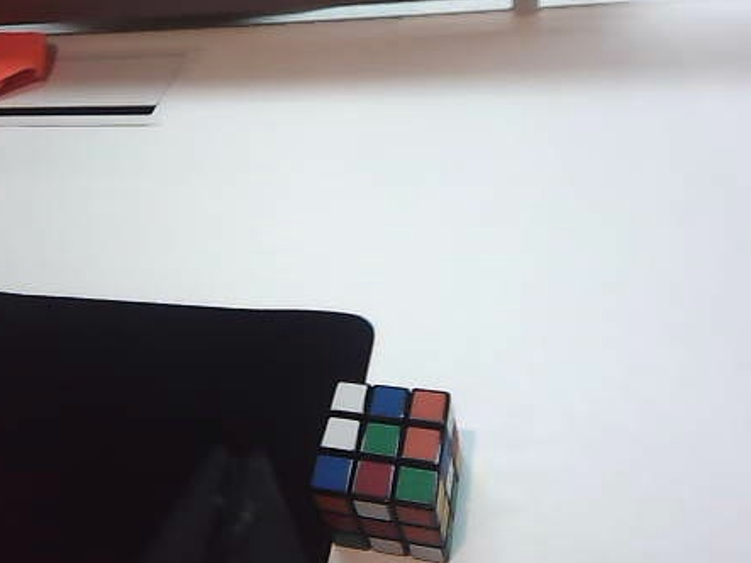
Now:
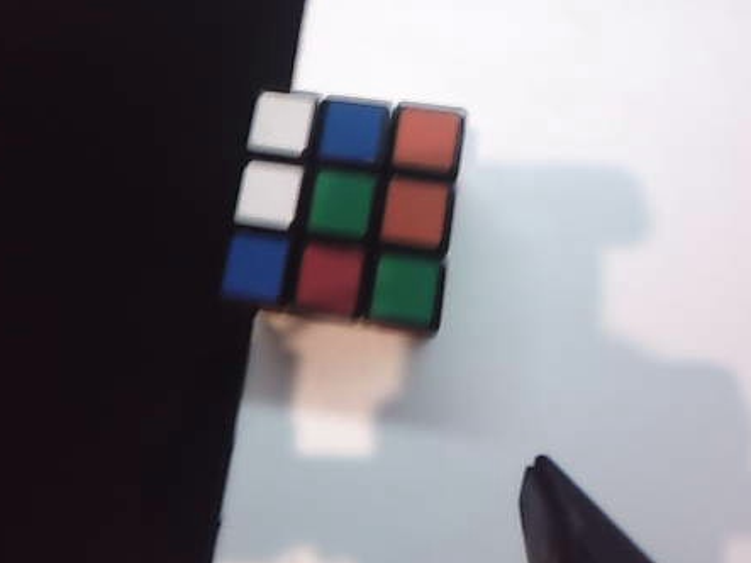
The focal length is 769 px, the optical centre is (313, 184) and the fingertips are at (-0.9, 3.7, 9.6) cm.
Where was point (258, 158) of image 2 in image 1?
[335, 415]
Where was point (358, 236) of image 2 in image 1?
[392, 454]
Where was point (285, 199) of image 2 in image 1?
[350, 435]
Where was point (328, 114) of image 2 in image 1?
[375, 392]
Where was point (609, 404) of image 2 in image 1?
out of view
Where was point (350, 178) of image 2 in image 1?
[386, 425]
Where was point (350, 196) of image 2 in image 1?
[386, 434]
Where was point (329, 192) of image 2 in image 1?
[374, 432]
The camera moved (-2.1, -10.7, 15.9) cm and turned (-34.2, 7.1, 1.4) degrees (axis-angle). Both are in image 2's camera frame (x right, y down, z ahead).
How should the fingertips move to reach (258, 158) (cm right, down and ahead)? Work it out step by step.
Match in image 1: (335, 415)
Lens distortion: small
Without the rotation = (335, 415) rotated by (34.2, -7.1, -1.4) degrees = (236, -58)
Disparity in y = -58 - 158 = -216 px
Pixels from centre = -58 - 184 = -242 px
Depth = (focal length × move down - pixels from centre × move ahead) / disparity = (769 × (-10.7) - (-242) × 15.9) / (-216) = (-8228.3 - (-3847.8)) / (-216) = -4380.5 / (-216) = 20.3 cm
Right of the camera = (x - centre x) × depth / focal length = (258 - 313) × 20.3 / 769 = -1.5 cm
Down from the camera = (y - centre y) × depth / focal length = (158 - 184) × 20.3 / 769 = -0.7 cm
From the fingertips = (right, down, depth) - fingertips = (-1.5, -0.7, 20.3) - (-0.9, 3.7, 9.6) = (-0.6, -4.4, 10.7) cm
Between the fingers? no
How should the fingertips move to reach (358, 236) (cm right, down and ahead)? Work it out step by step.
Match in image 1: (392, 454)
Lens distortion: small
Without the rotation = (392, 454) rotated by (34.2, -7.1, -1.4) degrees = (294, -21)
Disparity in y = -21 - 236 = -257 px
Pixels from centre = -21 - 184 = -205 px
Depth = (focal length × move down - pixels from centre × move ahead) / disparity = (769 × (-10.7) - (-205) × 15.9) / (-257) = (-8228.3 - (-3259.5)) / (-257) = -4968.8 / (-257) = 19.3 cm
Right of the camera = (x - centre x) × depth / focal length = (358 - 313) × 19.3 / 769 = 1.1 cm
Down from the camera = (y - centre y) × depth / focal length = (236 - 184) × 19.3 / 769 = 1.3 cm
From the fingertips = (right, down, depth) - fingertips = (1.1, 1.3, 19.3) - (-0.9, 3.7, 9.6) = (2.0, -2.4, 9.7) cm
Between the fingers? no
